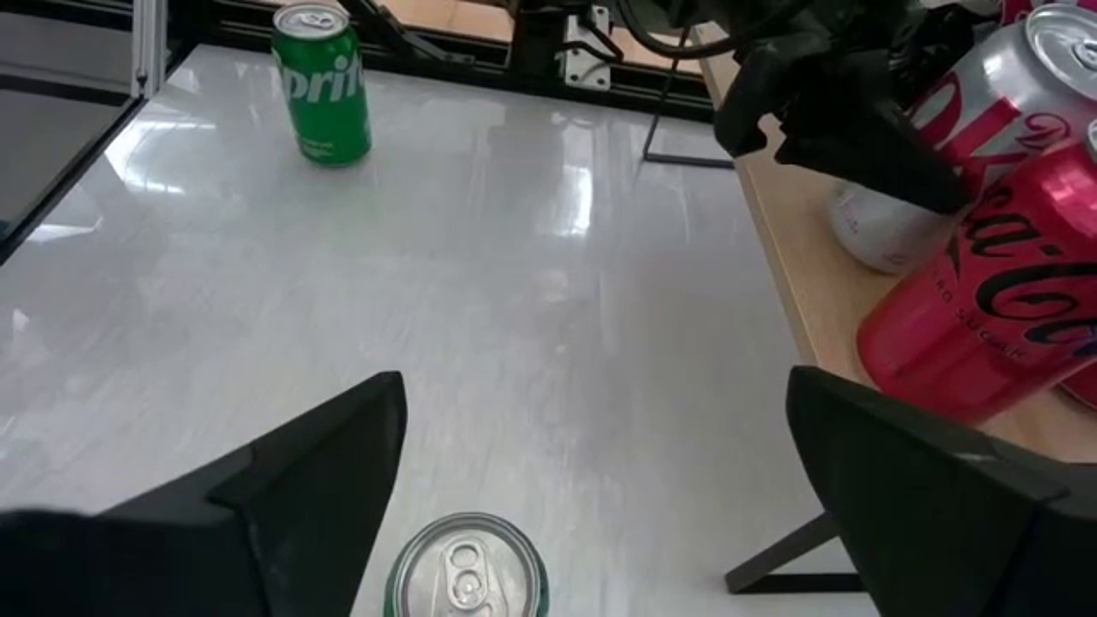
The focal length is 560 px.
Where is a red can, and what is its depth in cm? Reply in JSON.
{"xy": [977, 333], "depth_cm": 20.3}
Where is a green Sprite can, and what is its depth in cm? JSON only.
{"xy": [467, 568], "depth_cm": 21.2}
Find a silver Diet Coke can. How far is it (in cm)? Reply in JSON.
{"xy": [1012, 101], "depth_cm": 21.6}
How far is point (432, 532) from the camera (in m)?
0.220
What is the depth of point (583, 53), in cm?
60.8
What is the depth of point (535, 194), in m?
0.530
